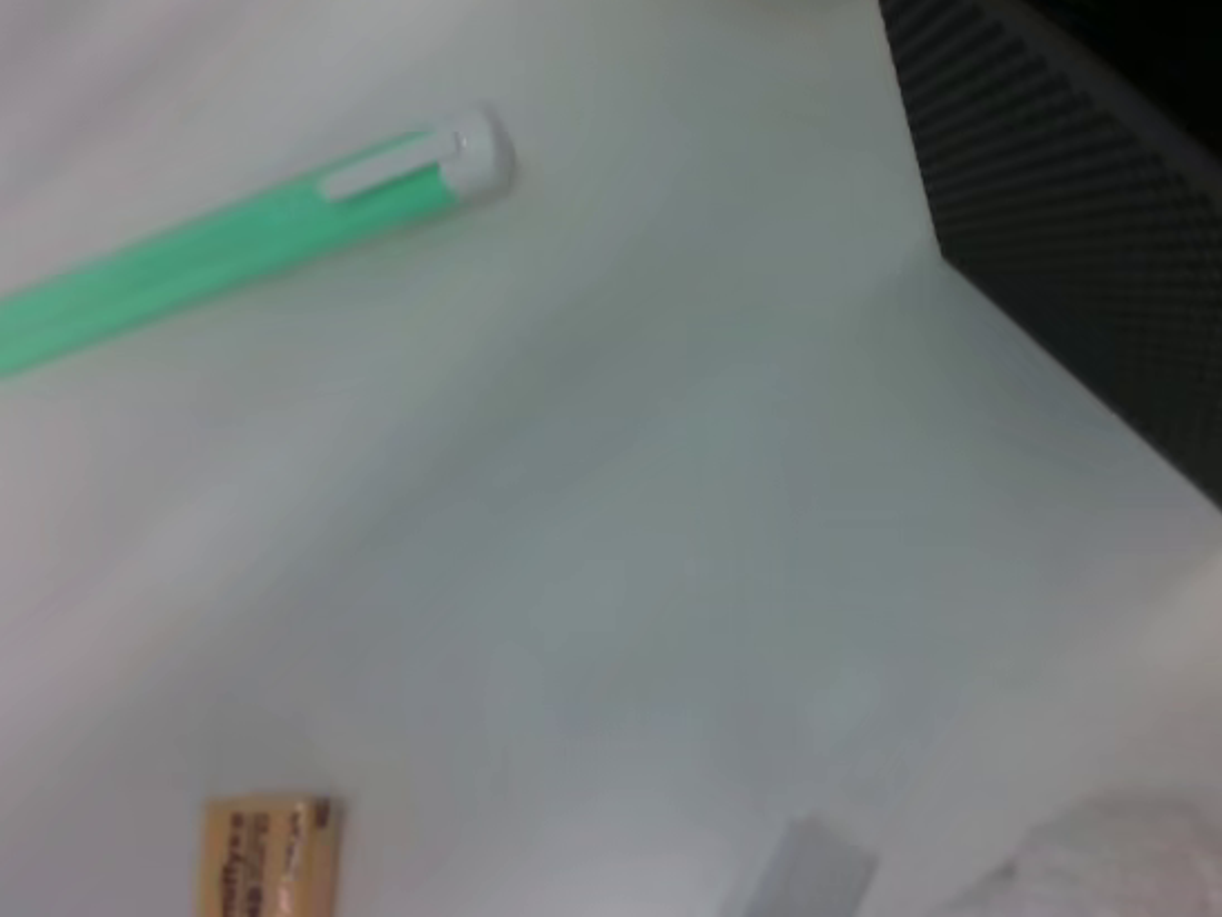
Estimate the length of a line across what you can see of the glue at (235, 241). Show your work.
Physical span ~ 1.6 cm
Endpoints: (223, 208), (250, 281)
Span in pixels = sqrt((250 - 223)**2 + (281 - 208)**2) = 78 px
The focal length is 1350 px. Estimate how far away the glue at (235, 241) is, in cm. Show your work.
Depth = focal length * physical span / span in pixels = 1350 * 1.6 / 78 = 27.7 cm
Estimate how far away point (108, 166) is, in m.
0.301
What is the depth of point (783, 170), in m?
0.260
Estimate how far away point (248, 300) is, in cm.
28.2
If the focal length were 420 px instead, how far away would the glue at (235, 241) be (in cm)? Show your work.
Depth = focal length * physical span / span in pixels = 420 * 1.6 / 78 = 8.6 cm
